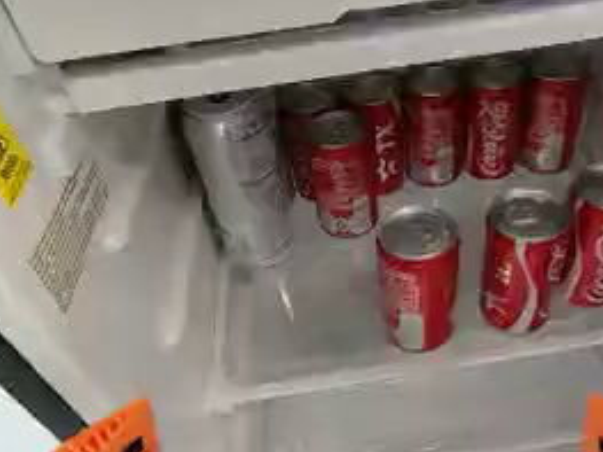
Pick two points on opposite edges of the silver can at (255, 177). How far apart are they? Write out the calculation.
True size ≈ 6.5 cm
Endpoints: (204, 187), (285, 172)
Size in the image = √((285 - 204)² + (187 - 172)²) = 82 px
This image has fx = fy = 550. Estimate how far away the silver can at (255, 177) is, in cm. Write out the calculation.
Distance from the camera = focal length × true size / size in the image = 550 × 6.5 / 82 = 43.6 cm
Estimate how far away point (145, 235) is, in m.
0.336
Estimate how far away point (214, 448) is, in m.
0.416
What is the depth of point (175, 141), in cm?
41.5
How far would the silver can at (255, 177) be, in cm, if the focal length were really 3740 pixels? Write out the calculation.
Distance from the camera = focal length × true size / size in the image = 3740 × 6.5 / 82 = 296.5 cm
